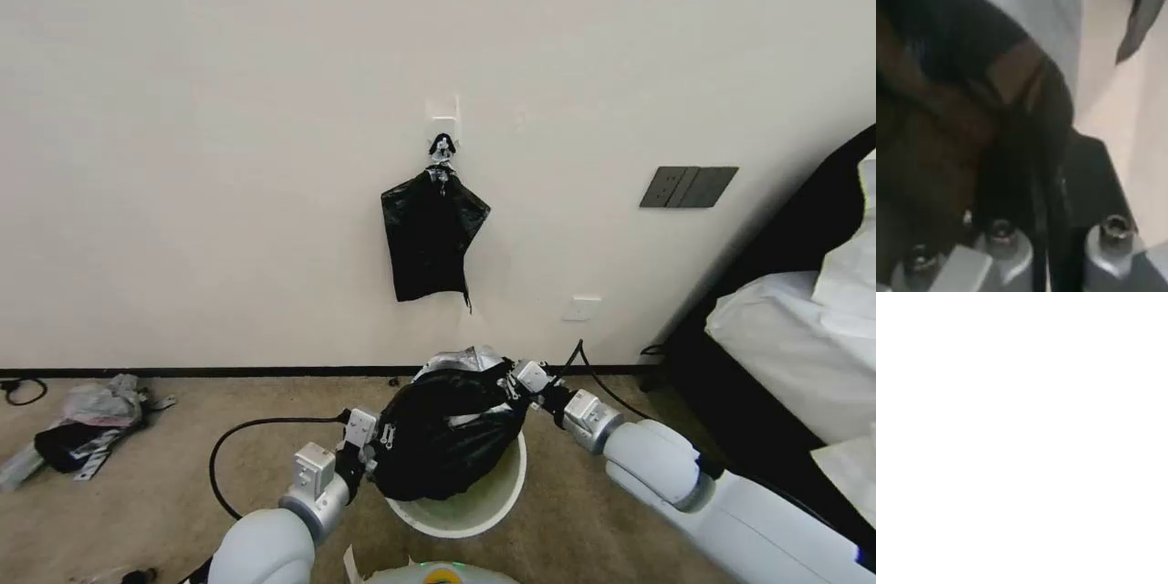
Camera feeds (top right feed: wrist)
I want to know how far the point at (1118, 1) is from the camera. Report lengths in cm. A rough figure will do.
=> Roughly 42 centimeters.
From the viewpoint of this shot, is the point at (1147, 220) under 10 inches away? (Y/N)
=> N.
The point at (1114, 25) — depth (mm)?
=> Roughly 426 millimeters.
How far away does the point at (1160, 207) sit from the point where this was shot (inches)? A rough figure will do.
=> Roughly 18 inches.
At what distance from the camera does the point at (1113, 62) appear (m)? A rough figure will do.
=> Roughly 0.44 meters.
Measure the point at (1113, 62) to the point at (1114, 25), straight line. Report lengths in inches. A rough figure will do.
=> Roughly 1 inch.
